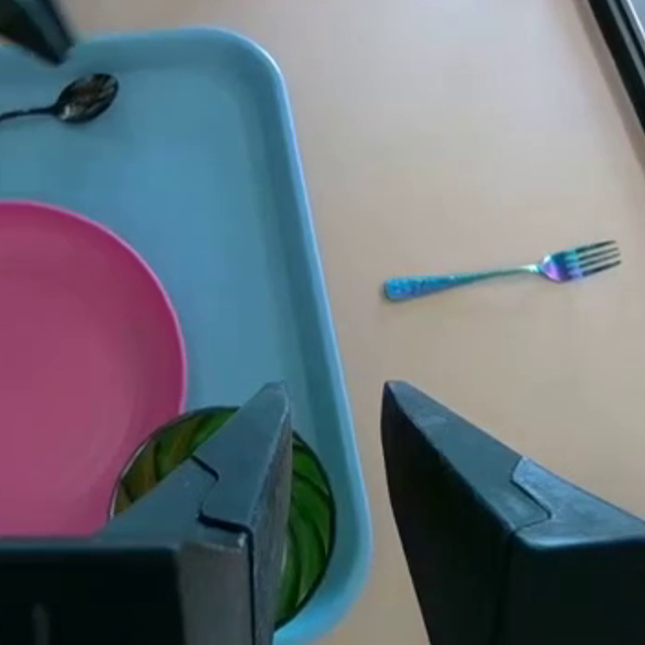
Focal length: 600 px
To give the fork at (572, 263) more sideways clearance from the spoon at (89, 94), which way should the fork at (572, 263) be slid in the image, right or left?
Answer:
right
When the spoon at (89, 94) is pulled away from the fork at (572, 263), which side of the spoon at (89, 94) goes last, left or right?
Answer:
right
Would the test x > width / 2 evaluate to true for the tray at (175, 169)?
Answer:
no
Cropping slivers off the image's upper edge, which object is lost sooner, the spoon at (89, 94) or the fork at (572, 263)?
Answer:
the spoon
